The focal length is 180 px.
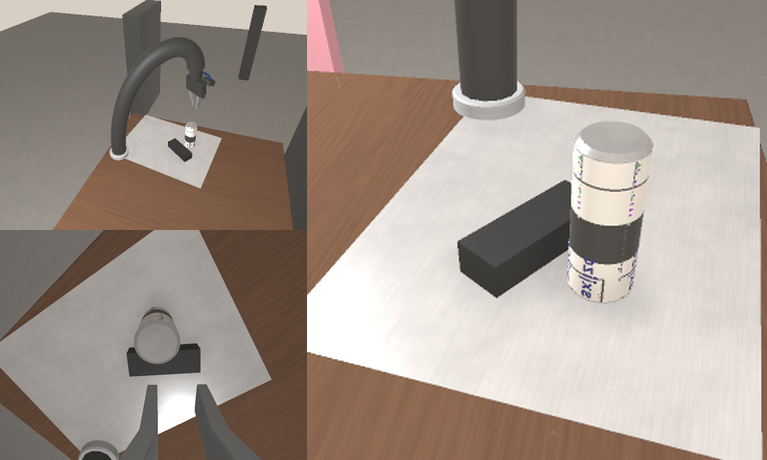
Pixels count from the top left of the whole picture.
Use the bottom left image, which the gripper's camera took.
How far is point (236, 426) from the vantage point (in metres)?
0.40

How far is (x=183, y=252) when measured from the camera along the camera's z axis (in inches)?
11.66

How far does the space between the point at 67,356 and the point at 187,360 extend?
0.23 metres

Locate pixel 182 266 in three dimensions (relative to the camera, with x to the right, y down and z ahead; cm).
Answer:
(4.8, -12.9, 30.3)

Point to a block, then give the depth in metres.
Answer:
[174,366], 0.324 metres

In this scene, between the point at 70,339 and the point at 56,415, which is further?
the point at 56,415

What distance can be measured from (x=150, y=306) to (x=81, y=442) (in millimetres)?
348

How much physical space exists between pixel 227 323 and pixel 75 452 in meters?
0.45

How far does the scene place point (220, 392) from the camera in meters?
0.37

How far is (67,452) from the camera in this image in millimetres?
435

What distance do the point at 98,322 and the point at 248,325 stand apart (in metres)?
0.27

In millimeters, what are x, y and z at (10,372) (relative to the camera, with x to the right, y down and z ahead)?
(-290, 57, 372)

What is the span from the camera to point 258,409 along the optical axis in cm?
38.6

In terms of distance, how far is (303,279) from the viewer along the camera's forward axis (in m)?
0.30

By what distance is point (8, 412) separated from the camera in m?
1.31

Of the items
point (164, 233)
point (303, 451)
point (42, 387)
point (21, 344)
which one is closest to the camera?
point (164, 233)

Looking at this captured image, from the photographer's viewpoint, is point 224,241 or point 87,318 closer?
point 224,241

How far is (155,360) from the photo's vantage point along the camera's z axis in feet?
0.69

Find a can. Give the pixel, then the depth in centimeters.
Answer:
(156,336), 20.2 centimeters
